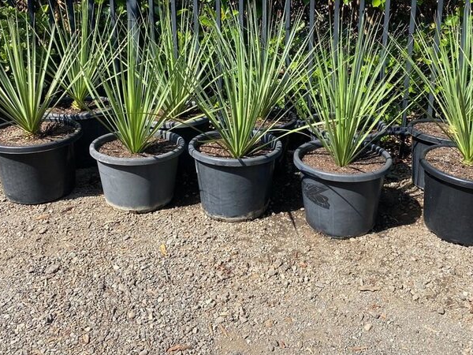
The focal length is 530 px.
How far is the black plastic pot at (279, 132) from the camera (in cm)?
350.0
